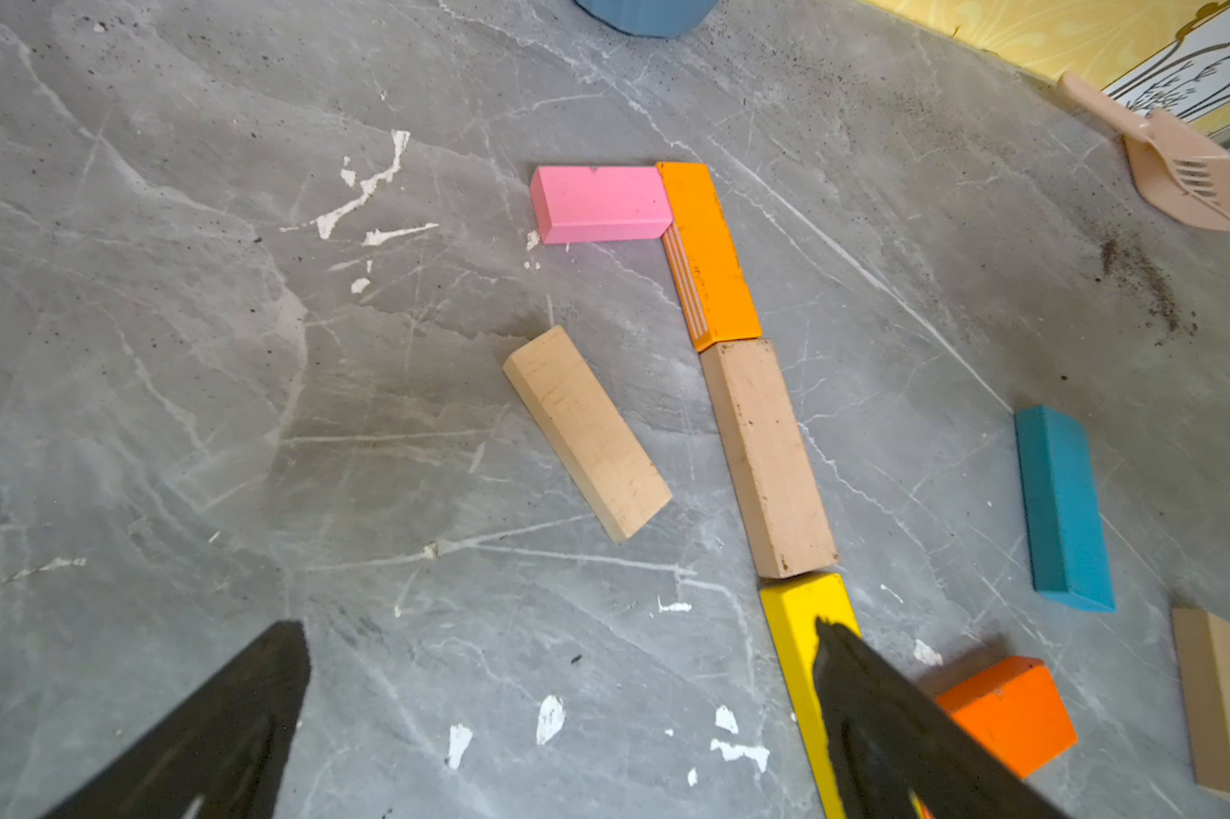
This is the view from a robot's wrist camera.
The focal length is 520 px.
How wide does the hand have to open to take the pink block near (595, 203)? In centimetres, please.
3.1 centimetres
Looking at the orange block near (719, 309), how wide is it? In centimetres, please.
3.1 centimetres
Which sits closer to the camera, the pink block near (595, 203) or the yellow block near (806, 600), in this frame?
the yellow block
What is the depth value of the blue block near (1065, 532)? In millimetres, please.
246 millimetres
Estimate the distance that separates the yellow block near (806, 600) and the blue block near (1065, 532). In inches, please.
6.2 inches
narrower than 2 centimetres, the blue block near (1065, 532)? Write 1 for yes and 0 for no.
0
